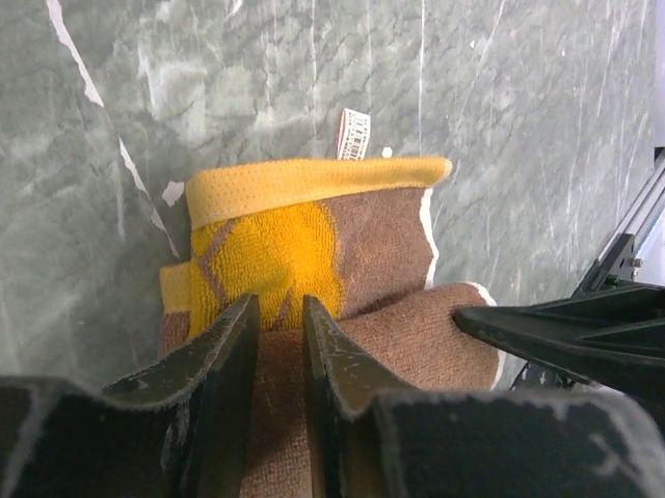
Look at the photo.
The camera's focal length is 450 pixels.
Could you estimate how far pixel (352, 186) is from the camera?

7.2 inches.

Which is farther out, pixel (530, 77) or pixel (164, 251)?

Pixel (530, 77).

Depth estimate for pixel (352, 122), please.

7.9 inches.

Would you say pixel (487, 327) sits under 3 inches away from the camera?

No.

What's the z-distance of pixel (506, 299) from the camera?

13.2 inches.

i need the depth for pixel (2, 72)

4.3 inches.

